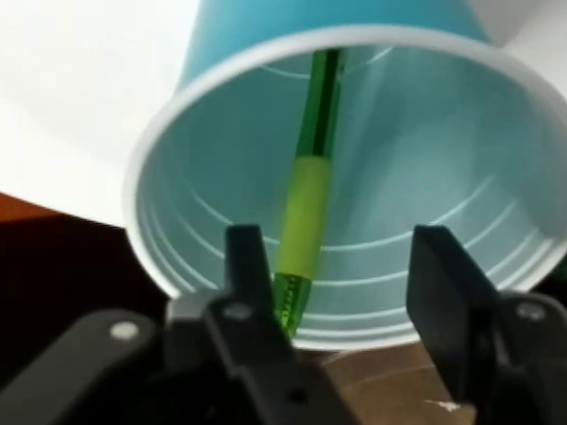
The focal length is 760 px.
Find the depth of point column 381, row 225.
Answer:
223 mm
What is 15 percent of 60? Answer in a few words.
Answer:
It is 9
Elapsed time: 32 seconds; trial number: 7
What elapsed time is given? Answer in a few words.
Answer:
32 seconds
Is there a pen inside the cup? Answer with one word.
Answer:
Yes
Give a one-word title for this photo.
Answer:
Gripper
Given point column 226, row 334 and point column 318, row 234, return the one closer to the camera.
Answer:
Point column 226, row 334
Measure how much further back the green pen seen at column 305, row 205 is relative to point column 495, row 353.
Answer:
73 mm
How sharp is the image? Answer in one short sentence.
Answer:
The image is somewhat soft and blurry.
